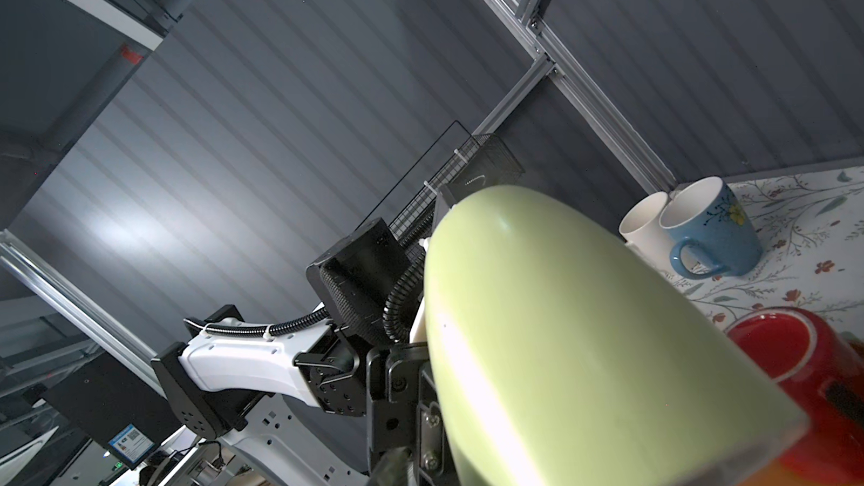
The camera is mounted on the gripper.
Fill the blank with right or left so the sentence is incorrect for the camera view: 'The gripper is not to the ___ of the blue mug located at <705, 221>.'

Left

At a constant speed, which of the blue mug located at <705, 221> or the red mug located at <856, 441> would the camera reach sooner if heading straight for it?

The red mug

Nudging the red mug located at <856, 441> sideways with fingers on its left side in the camera's view: away from the gripper or toward the gripper?

Away from the gripper

If this photo were rotated 180 degrees, which would then sit nearer the top edge, the blue mug located at <705, 221> or the red mug located at <856, 441>?

The red mug

